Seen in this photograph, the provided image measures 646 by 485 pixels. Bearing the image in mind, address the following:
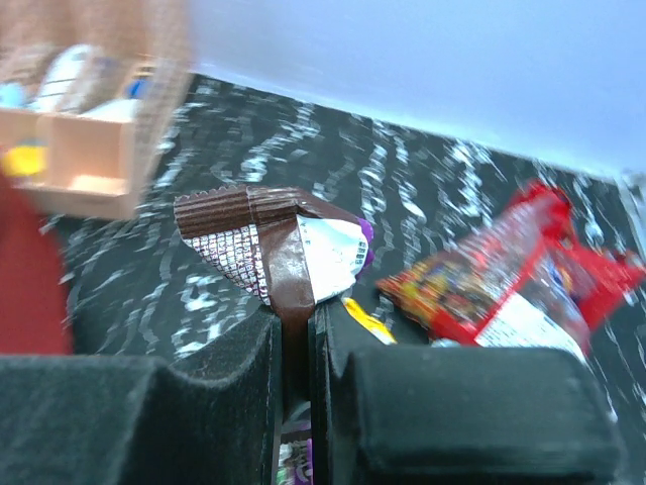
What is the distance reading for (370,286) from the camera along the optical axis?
442 millimetres

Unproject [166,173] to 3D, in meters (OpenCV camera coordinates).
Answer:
(-0.199, -0.092, 0.499)

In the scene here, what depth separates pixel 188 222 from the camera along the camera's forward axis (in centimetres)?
11.3

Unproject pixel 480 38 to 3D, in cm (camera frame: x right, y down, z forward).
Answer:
(21.4, -28.2, 53.5)

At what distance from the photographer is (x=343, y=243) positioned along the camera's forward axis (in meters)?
0.12

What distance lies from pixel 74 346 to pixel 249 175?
0.28m

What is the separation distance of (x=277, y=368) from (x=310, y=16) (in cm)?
58.0

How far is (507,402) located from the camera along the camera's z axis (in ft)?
0.10

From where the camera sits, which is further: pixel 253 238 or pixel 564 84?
pixel 564 84

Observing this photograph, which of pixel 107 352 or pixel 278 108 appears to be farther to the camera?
pixel 278 108

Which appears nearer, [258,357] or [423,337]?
[258,357]

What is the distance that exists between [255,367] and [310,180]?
0.47 metres

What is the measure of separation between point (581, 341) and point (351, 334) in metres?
0.36

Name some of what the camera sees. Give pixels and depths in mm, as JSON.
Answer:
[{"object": "brown-purple packet", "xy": [278, 248], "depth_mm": 113}]

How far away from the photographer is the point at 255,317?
10.5 cm

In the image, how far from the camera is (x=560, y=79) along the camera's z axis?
55.2 centimetres

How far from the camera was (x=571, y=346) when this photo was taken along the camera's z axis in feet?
1.17

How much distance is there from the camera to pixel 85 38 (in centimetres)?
59.6
